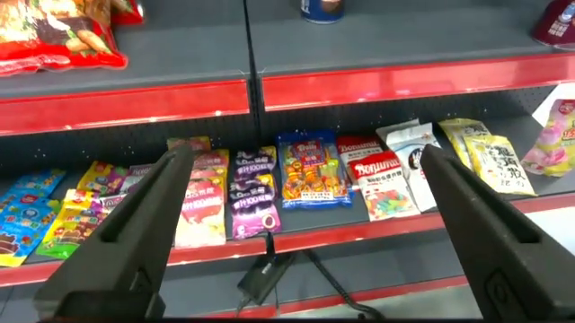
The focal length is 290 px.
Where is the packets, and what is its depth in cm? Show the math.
Position in the image: (309, 170)
Edges: (281, 171), (340, 166)
Size in the image = √((340 - 281)² + (171 - 166)²) = 59 px
Actual size ≈ 14.8 cm
Distance = focal length · actual size / size in the image = 290 · 14.8 / 59 = 72.7 cm
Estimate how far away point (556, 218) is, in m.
1.17
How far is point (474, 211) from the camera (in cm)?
9.0
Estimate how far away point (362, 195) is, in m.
0.70
